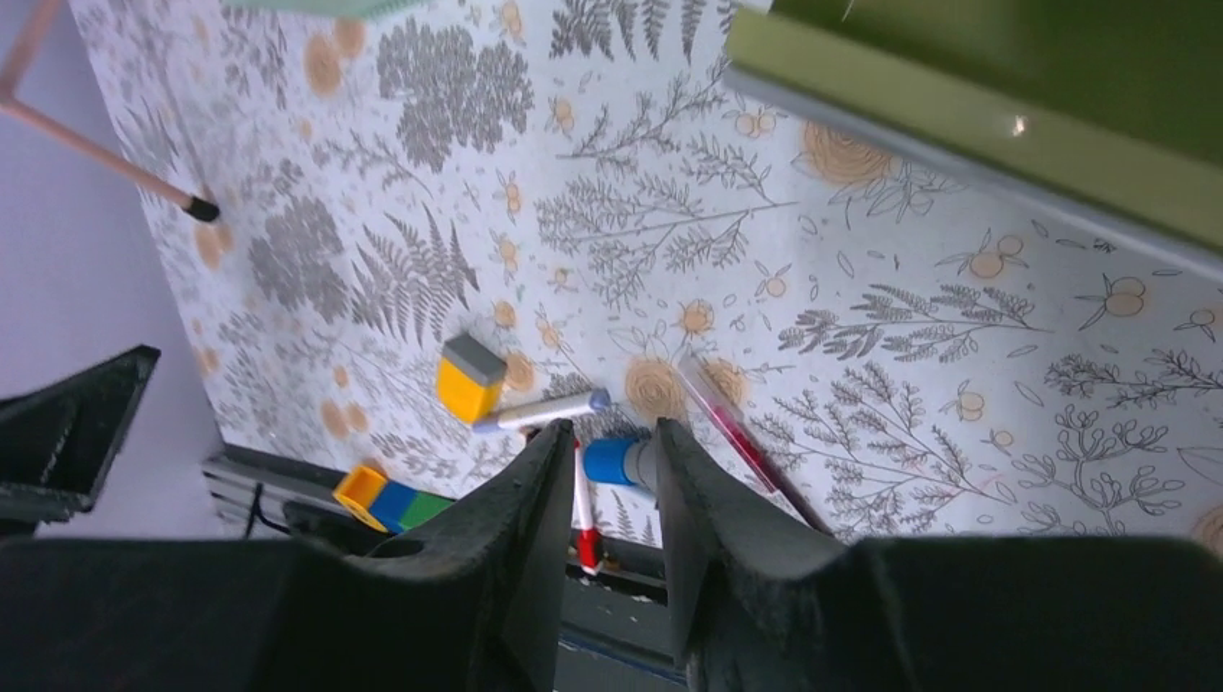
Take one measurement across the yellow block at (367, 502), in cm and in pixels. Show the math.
Real size: about 4.3 cm
Edge pixels: (355, 516), (387, 481)
Apparent size = sqrt((387 - 355)^2 + (516 - 481)^2) = 47 px
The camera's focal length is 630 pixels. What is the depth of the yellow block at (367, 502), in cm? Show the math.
Depth = focal length * real size / apparent size = 630 * 4.3 / 47 = 57.6 cm
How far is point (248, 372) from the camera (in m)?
0.64
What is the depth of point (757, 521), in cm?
8.3
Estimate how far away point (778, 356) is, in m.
0.31
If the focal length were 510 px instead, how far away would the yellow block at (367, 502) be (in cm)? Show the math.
Depth = focal length * real size / apparent size = 510 * 4.3 / 47 = 46.7 cm
